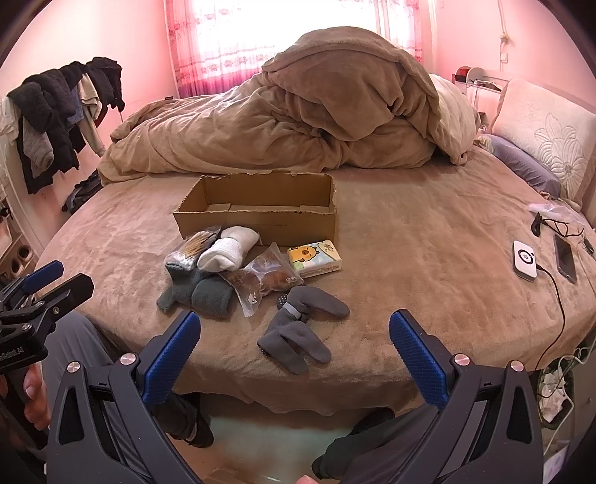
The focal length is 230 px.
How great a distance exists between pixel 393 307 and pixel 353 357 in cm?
8.2

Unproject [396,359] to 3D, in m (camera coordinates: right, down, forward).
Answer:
(0.118, 0.132, 0.221)

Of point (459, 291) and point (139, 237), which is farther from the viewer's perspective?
point (139, 237)

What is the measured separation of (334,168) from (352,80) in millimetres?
241

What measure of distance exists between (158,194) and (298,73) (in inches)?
18.42

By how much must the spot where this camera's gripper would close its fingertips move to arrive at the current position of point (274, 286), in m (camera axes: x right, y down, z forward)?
(-0.025, 0.014, 0.144)

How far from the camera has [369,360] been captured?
0.748 feet

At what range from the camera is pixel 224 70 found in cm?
213.5

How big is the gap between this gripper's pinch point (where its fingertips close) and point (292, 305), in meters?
0.133

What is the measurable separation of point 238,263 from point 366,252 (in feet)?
0.615

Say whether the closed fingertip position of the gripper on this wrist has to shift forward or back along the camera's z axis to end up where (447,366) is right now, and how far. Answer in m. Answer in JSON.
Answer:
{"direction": "back", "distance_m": 0.068}

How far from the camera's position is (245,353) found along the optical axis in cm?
25.0

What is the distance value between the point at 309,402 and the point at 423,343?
0.989 ft

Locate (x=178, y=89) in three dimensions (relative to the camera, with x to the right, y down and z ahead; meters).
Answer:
(-1.568, -2.098, 2.292)

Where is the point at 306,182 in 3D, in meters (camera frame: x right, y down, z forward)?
(0.022, -0.111, 0.402)

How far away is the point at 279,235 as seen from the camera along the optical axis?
33.5cm

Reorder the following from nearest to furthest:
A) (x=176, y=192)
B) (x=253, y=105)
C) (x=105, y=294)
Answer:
(x=105, y=294) → (x=253, y=105) → (x=176, y=192)

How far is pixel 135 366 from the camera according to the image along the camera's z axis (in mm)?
61

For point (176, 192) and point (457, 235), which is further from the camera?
point (176, 192)

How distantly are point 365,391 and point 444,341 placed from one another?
11.8 centimetres

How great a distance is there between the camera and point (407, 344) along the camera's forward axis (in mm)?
88

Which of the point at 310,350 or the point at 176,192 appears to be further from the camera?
the point at 176,192

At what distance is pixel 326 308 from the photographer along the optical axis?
10.05 inches

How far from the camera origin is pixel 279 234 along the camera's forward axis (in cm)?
33.5

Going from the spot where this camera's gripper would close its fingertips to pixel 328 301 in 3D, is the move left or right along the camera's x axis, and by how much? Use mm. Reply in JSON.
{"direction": "right", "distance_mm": 39}

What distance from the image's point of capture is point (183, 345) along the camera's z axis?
0.088m

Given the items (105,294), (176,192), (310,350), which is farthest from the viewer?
(176,192)
